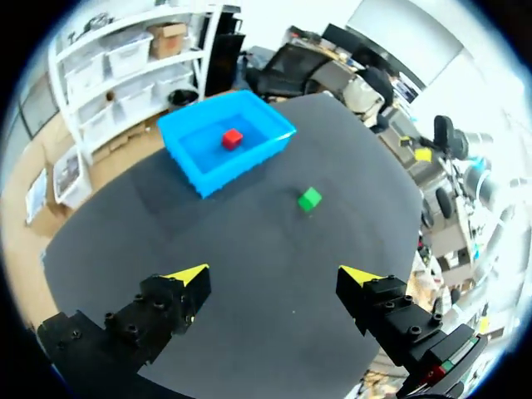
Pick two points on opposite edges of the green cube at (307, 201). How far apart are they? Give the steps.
True span ≈ 4.5 cm
Endpoints: (301, 208), (317, 192)
Span in pixels = √((317 − 301)² + (208 − 192)²) = 23 px
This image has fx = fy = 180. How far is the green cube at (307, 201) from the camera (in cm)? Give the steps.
Distance = focal length × true span / span in pixels = 180 × 4.5 / 23 = 35.2 cm
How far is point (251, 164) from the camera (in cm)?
32.9
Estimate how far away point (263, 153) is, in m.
0.324
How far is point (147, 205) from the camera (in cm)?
24.4
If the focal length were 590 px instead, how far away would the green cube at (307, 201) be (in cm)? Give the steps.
Distance = focal length × true span / span in pixels = 590 × 4.5 / 23 = 115.4 cm
